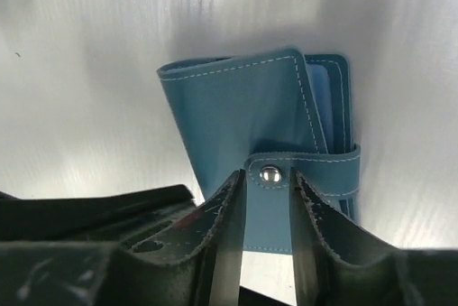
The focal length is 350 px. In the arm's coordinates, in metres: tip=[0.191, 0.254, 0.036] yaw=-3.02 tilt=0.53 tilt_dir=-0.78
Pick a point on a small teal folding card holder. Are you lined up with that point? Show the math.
Small teal folding card holder: at (263, 113)
Where the gripper would land: (271, 172)
Error right in the picture ≈ -0.004 m
Error up in the picture ≈ 0.027 m
Picture right, in the arm's axes = (cos(yaw), sin(yaw)) = (cos(-3.02), sin(-3.02)) = (-0.993, -0.121)
Picture up, in the arm's axes = (-sin(yaw), cos(yaw)) = (0.121, -0.993)
Move = error right * picture right + error up * picture up = -0.004 * (-0.993, -0.121) + 0.027 * (0.121, -0.993) = (0.007, -0.026) m
New position = tip + move = (0.191, 0.254) + (0.007, -0.026) = (0.198, 0.228) m
Length of the move = sqrt(0.007^2 + (-0.026)^2) = 0.027 m
Lined up (within 0.02 m)? 0.027 >= 0.02, so no
